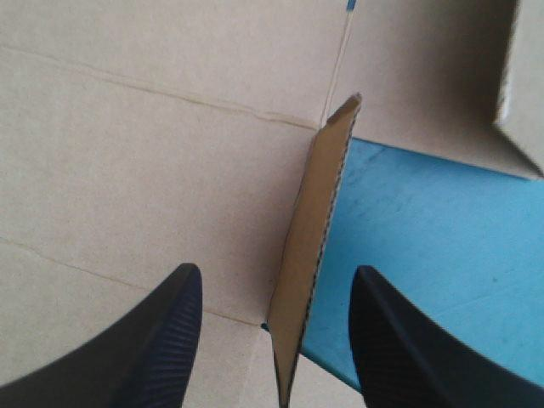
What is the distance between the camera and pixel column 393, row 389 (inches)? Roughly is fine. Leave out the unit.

3

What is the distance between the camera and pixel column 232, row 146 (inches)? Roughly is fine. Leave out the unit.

8

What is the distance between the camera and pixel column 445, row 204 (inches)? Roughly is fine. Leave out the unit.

8

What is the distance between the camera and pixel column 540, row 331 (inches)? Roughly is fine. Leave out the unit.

8

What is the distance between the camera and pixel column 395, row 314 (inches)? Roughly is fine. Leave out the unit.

4

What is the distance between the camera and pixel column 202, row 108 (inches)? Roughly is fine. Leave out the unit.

8

